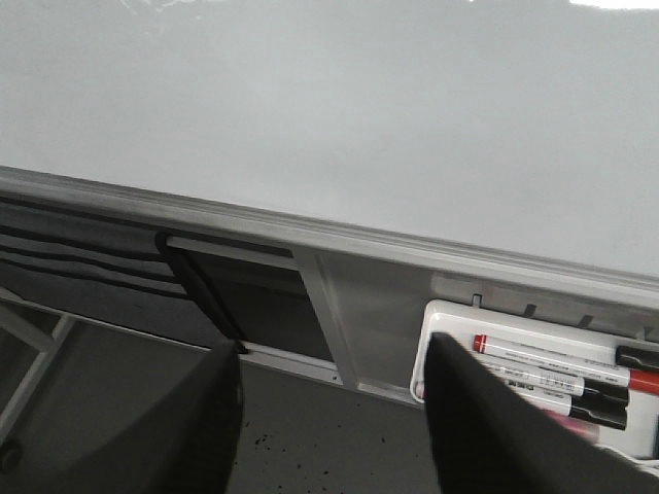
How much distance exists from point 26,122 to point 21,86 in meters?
0.025

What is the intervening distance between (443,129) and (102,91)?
21.5 cm

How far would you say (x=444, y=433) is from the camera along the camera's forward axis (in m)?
0.100

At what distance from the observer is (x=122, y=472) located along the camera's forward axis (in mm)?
66

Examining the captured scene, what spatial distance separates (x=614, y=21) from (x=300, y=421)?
3.252 feet

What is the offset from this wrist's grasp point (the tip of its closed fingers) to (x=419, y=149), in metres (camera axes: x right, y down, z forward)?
(0.045, -0.078, 0.152)

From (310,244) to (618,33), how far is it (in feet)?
0.624

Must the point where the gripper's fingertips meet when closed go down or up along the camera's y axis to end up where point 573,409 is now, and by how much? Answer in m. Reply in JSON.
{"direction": "down", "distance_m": 0.094}

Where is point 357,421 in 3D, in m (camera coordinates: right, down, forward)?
(0.049, 0.383, 1.046)

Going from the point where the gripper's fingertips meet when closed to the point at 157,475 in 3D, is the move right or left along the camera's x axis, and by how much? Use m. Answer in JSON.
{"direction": "left", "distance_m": 0.023}

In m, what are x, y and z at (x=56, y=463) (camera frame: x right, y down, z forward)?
(-0.591, 0.484, 1.082)

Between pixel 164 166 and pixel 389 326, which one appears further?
pixel 389 326

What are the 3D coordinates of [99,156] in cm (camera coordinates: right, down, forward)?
(-15.9, -5.4, 34.5)

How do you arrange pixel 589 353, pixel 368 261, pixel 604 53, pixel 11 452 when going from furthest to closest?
pixel 11 452 > pixel 589 353 > pixel 368 261 > pixel 604 53

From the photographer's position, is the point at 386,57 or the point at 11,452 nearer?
the point at 386,57

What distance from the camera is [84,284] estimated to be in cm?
60.8

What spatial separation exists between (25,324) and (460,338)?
99.6 cm

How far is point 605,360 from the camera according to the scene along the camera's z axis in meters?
0.387

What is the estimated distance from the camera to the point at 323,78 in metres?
0.270

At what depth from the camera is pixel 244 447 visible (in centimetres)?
104.9

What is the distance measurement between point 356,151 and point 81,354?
116.3 cm

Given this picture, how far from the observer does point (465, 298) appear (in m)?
0.406

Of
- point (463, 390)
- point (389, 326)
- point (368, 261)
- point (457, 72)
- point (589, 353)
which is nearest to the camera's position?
point (463, 390)

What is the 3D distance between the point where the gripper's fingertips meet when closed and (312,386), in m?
1.028

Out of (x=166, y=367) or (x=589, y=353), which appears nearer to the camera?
(x=589, y=353)

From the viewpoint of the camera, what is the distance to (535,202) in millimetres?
262

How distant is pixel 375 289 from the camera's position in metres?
0.431
